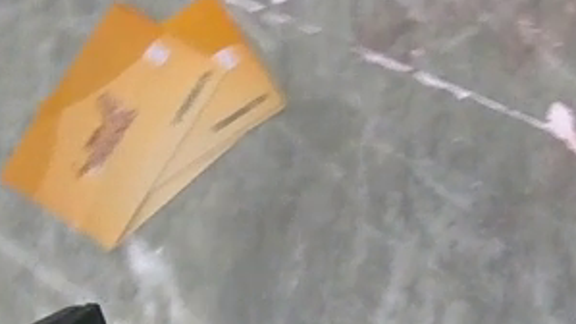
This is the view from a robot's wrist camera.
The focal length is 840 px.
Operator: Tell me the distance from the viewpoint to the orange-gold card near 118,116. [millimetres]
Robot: 332 millimetres
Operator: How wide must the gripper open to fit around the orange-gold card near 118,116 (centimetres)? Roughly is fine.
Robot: 5 centimetres
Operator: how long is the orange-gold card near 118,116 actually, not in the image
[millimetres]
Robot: 84 millimetres
